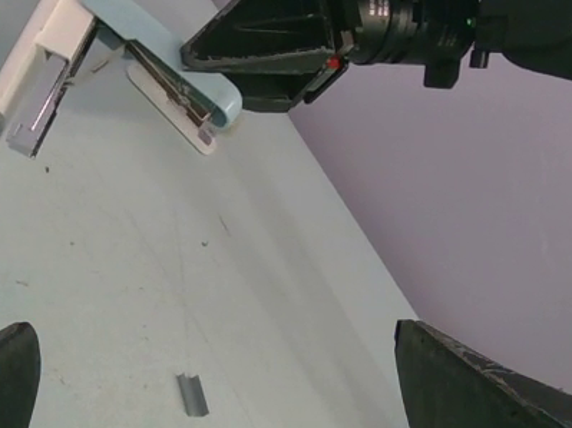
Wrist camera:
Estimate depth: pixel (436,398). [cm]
12.3

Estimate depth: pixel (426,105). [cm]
82.3

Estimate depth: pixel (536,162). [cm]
77.5

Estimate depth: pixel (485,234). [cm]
80.1

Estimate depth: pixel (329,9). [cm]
35.7

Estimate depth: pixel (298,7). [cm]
35.5

